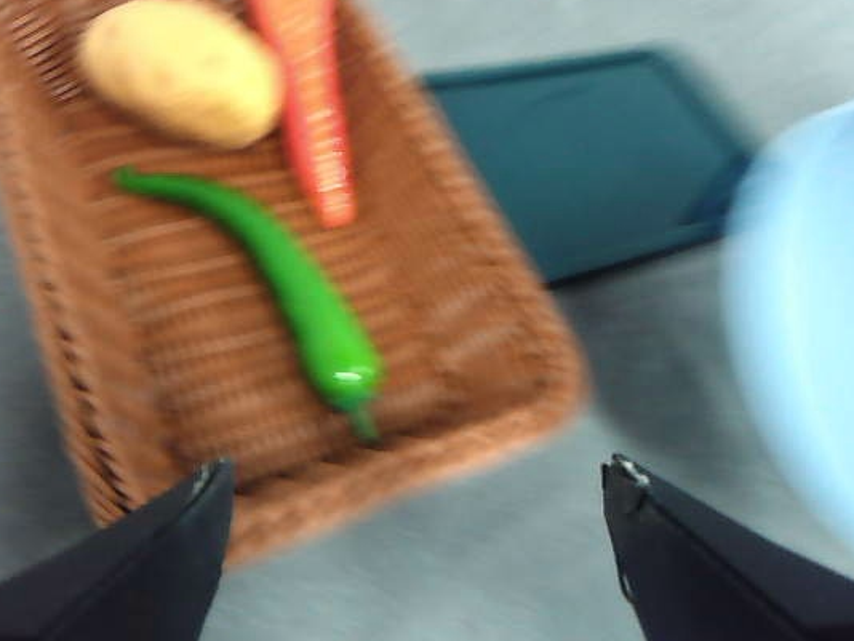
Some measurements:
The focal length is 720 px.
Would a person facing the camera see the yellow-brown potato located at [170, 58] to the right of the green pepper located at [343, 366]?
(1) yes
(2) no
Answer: 1
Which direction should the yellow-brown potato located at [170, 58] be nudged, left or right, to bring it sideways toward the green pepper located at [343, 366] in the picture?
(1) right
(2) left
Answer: 1
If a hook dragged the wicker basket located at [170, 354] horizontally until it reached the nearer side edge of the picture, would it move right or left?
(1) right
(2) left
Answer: 2
